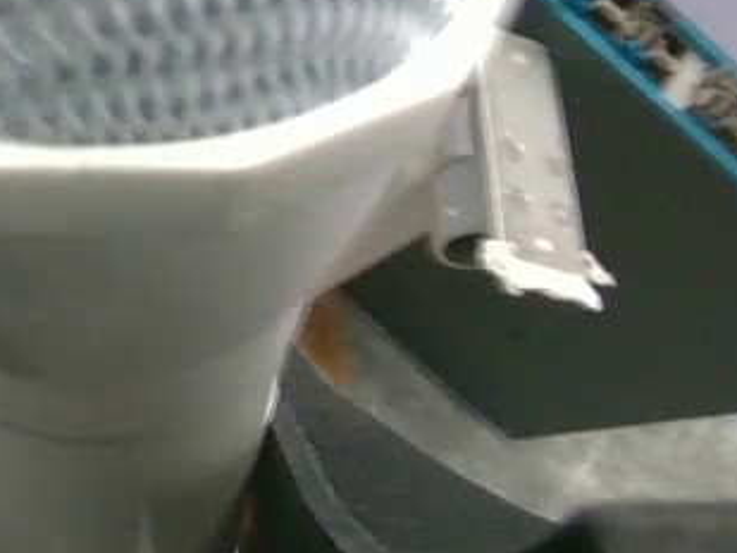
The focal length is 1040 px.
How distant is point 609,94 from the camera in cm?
42.7

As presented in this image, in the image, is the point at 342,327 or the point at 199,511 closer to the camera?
the point at 199,511

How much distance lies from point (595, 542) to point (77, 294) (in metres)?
0.044

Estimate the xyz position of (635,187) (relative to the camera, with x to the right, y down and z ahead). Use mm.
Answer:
(107, -38, 462)

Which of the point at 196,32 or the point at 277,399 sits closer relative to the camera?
the point at 196,32

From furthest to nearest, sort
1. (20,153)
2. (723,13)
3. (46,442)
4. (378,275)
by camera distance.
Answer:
(723,13) → (378,275) → (46,442) → (20,153)

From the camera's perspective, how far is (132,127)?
0.064 m

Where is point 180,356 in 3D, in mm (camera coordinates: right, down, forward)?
(-15, 6, 80)

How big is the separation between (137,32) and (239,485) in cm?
5.7

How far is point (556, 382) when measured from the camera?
622mm

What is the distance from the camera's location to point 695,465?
0.840 metres

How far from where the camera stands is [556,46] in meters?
0.420

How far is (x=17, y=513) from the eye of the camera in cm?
9.7

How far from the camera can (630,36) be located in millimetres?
420

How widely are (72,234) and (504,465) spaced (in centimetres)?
66.8

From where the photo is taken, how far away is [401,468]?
3.49 inches

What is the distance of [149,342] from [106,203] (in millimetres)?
16

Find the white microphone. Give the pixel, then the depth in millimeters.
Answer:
[103,408], 84 millimeters
